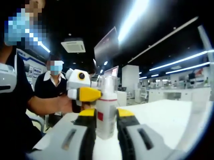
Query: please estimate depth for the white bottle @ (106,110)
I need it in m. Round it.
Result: around 0.10 m
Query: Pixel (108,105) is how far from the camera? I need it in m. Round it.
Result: around 0.10 m
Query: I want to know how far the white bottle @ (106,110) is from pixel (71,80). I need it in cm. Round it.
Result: around 15 cm
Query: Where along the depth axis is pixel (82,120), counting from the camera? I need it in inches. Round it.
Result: around 3 in
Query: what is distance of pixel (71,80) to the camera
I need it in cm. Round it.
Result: around 20 cm
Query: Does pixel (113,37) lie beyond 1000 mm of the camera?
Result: no
